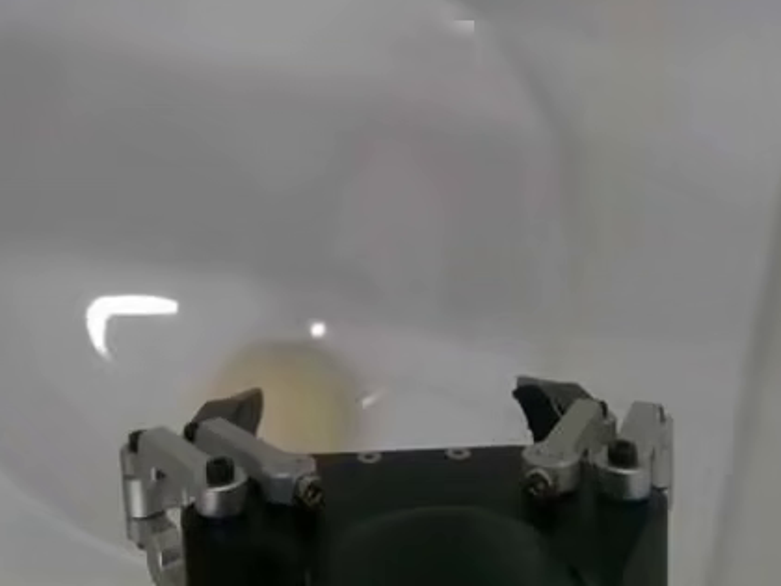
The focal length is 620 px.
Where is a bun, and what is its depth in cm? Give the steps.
Location: (291, 389)
Opposite edges: (239, 352), (352, 437)
Span in pixels = sqrt((352 - 239)**2 + (437 - 352)**2) = 141 px
Physical span ~ 7.5 cm
Depth = focal length * physical span / span in pixels = 620 * 7.5 / 141 = 33.0 cm
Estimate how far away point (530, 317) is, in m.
0.345
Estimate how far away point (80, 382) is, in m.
0.305
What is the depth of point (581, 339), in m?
0.357
